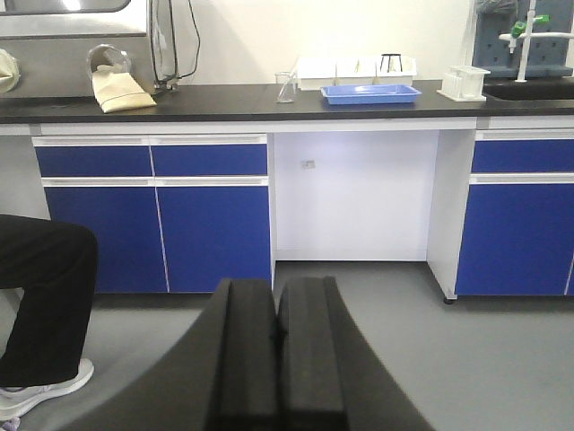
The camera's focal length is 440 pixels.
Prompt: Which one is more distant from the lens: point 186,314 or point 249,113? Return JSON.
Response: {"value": "point 186,314"}

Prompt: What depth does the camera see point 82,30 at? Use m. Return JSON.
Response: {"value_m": 1.47}

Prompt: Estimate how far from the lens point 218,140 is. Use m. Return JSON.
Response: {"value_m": 1.44}

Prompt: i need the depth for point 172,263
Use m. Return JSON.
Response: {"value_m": 1.62}

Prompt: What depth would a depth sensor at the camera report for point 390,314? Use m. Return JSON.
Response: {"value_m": 1.63}

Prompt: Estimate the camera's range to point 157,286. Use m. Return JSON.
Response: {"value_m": 1.65}

